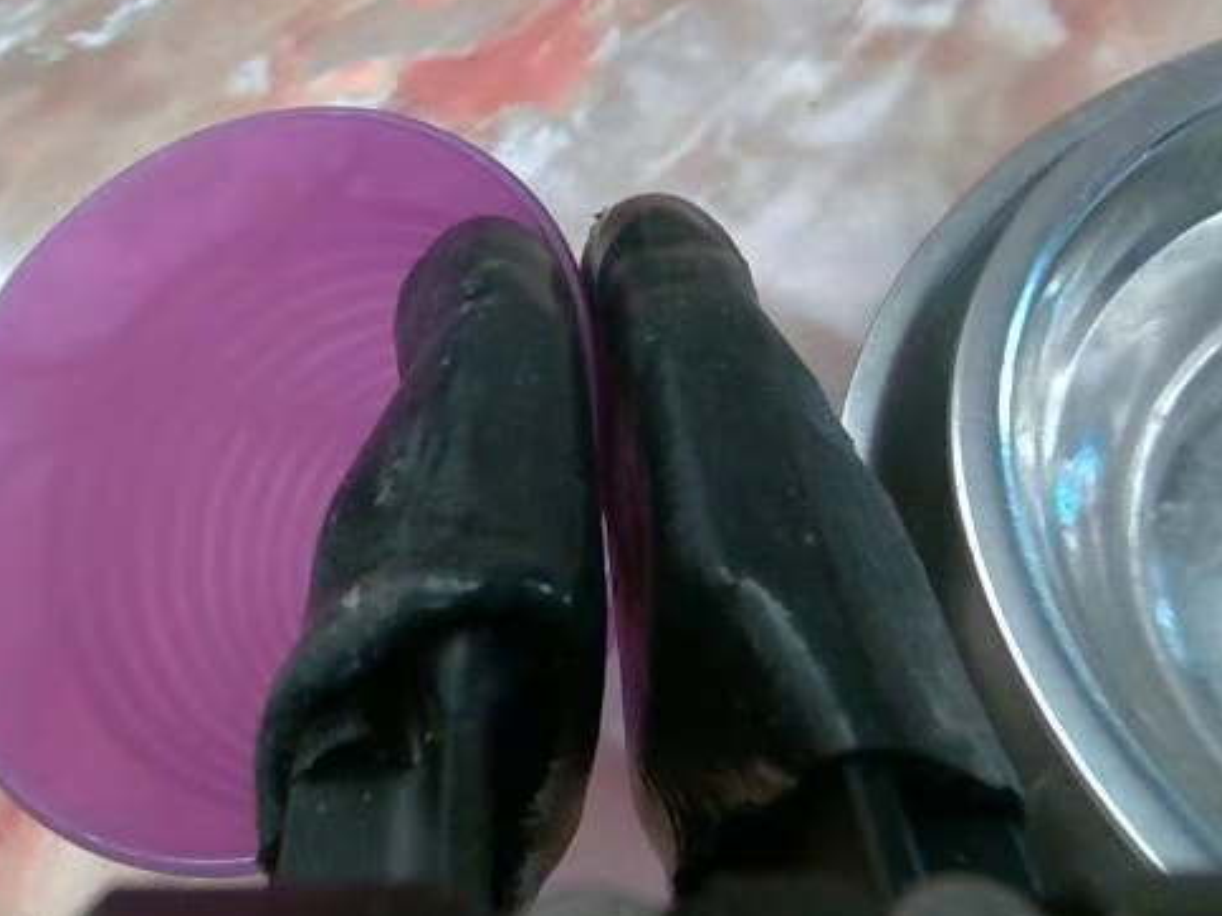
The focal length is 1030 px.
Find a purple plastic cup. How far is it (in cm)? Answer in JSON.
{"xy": [160, 471], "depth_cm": 13.3}
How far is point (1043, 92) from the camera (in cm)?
22.7
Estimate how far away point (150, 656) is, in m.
0.123
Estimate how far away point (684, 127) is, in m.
0.257
